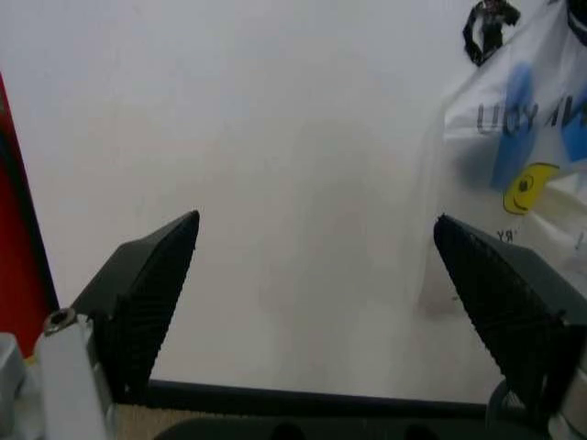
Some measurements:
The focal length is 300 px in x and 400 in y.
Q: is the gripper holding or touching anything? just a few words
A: nothing held between the fingers
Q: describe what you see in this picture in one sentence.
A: an open black gripper is over a plain white surface, with a printed plastic bag with a yellow smiley face on the right, a small dark crumpled thing near the top, and something red along the left edge.
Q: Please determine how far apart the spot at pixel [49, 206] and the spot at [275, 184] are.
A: Roughly 38.1 cm
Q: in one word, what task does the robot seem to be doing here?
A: tidying
